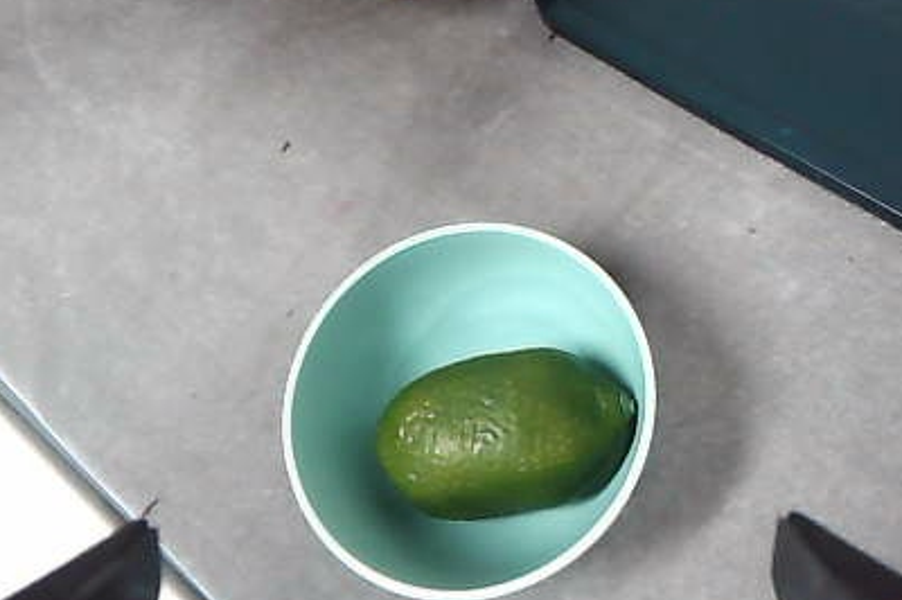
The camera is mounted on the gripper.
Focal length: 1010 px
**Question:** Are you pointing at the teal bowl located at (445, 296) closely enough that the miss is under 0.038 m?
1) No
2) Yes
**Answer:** 1

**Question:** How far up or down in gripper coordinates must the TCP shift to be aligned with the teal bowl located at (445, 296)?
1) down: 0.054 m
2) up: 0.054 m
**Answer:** 1

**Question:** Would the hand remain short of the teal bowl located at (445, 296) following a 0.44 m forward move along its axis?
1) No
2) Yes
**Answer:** 1

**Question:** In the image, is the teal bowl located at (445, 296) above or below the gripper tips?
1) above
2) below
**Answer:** 1

